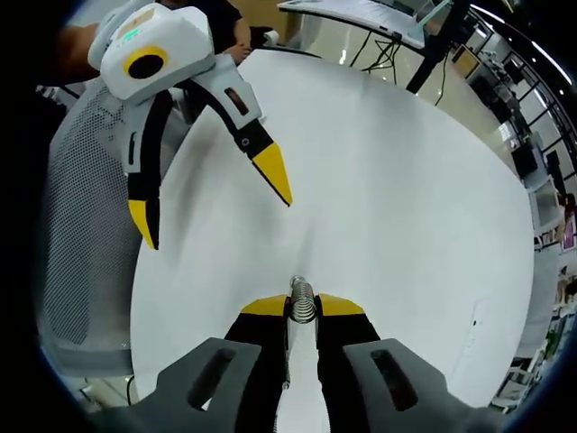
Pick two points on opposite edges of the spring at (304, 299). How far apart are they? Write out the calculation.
True size ≈ 1.5 cm
Endpoints: (290, 299), (314, 299)
Size in pixels = 314 - 290 = 24 px
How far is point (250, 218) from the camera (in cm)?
21.7
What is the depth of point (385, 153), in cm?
26.3
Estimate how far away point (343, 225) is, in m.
0.225
